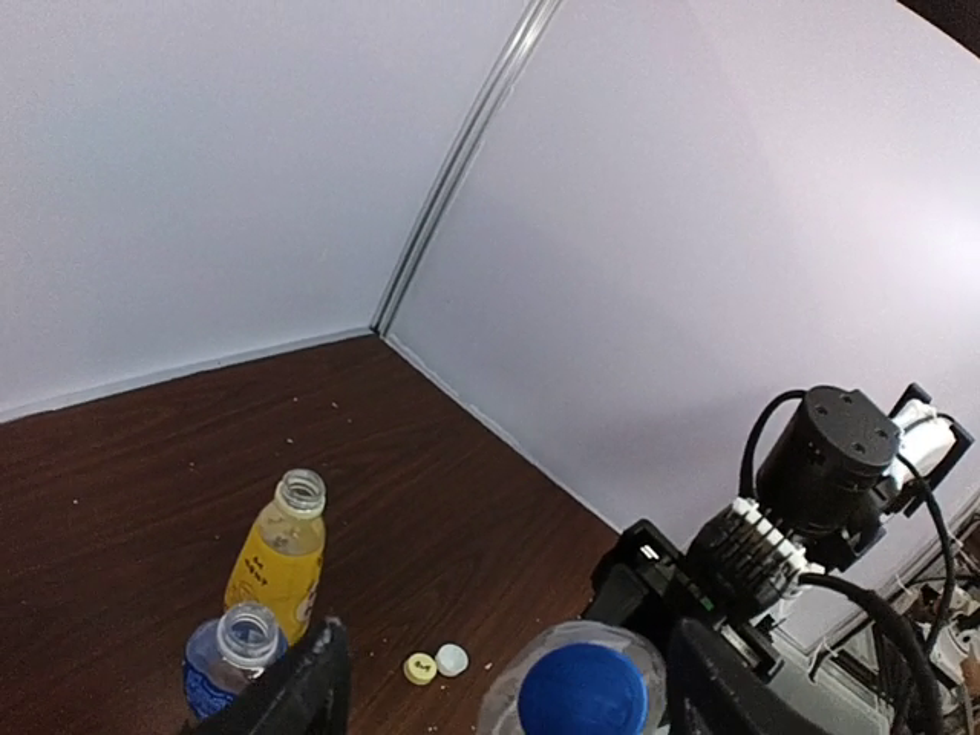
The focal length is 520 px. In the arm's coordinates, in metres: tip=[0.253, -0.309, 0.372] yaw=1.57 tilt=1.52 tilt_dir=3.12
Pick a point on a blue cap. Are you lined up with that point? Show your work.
Blue cap: pixel (584, 689)
Spot straight below the gripper: below the picture
Error right in the picture ≈ 0.019 m
Error up in the picture ≈ -0.003 m
Picture right, in the arm's axes = (cos(yaw), sin(yaw)) = (cos(1.57), sin(1.57)) = (0.001, 1.000)
Picture up, in the arm's axes = (-sin(yaw), cos(yaw)) = (-1.000, 0.001)
Move = error right × picture right + error up × picture up = 0.019 × (0.001, 1.000) + (-0.003) × (-1.000, 0.001) = (0.003, 0.019) m
New position = tip + move = (0.253, -0.309) + (0.003, 0.019) = (0.256, -0.290) m
Distance to move = √(0.003² + 0.019²) = 0.019 m
Lined up (within 0.02 m)? 0.019 < 0.02, so yes
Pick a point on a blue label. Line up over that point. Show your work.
Blue label: pixel (205, 700)
Spot straight below the gripper: below the picture
Error right in the picture ≈ -0.078 m
Error up in the picture ≈ 0.049 m
Picture right, in the arm's axes = (cos(yaw), sin(yaw)) = (cos(1.57), sin(1.57)) = (0.001, 1.000)
Picture up, in the arm's axes = (-sin(yaw), cos(yaw)) = (-1.000, 0.001)
Move = error right × picture right + error up × picture up = -0.078 × (0.001, 1.000) + 0.049 × (-1.000, 0.001) = (-0.049, -0.078) m
New position = tip + move = (0.253, -0.309) + (-0.049, -0.078) = (0.204, -0.387) m
Distance to move = √((-0.049)² + (-0.078)²) = 0.092 m
Already lined up (within 0.02 m)? 0.092 ≥ 0.02, so no
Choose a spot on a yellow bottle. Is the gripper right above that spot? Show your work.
Yellow bottle: pixel (280, 559)
Spot straight below the gripper: below the picture
Error right in the picture ≈ -0.067 m
Error up in the picture ≈ 0.148 m
Picture right, in the arm's axes = (cos(yaw), sin(yaw)) = (cos(1.57), sin(1.57)) = (0.001, 1.000)
Picture up, in the arm's axes = (-sin(yaw), cos(yaw)) = (-1.000, 0.001)
Move = error right × picture right + error up × picture up = -0.067 × (0.001, 1.000) + 0.148 × (-1.000, 0.001) = (-0.148, -0.067) m
New position = tip + move = (0.253, -0.309) + (-0.148, -0.067) = (0.105, -0.376) m
Distance to move = √((-0.148)² + (-0.067)²) = 0.162 m
Lined up (within 0.02 m)? 0.162 ≥ 0.02, so no
